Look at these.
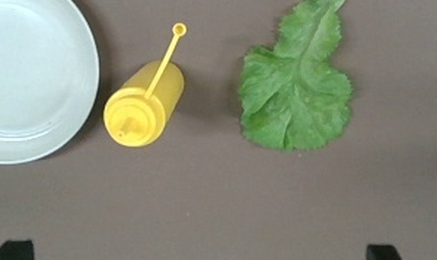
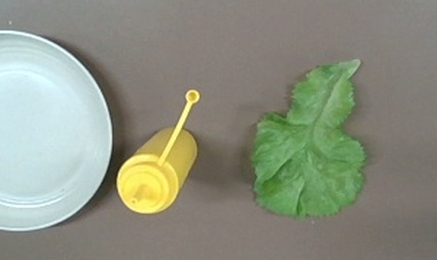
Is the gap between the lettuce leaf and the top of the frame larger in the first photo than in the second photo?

no

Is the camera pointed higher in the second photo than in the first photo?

yes

